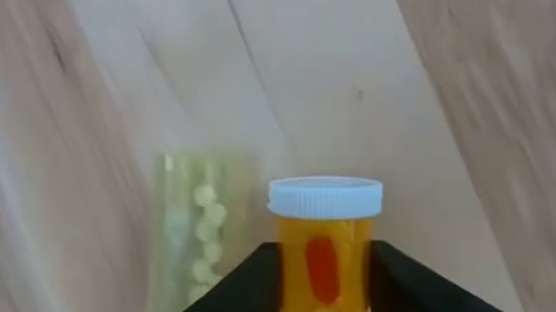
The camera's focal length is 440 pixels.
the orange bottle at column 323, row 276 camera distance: 3.8 inches
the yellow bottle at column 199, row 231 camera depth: 5.1 inches
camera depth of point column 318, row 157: 5.0 inches
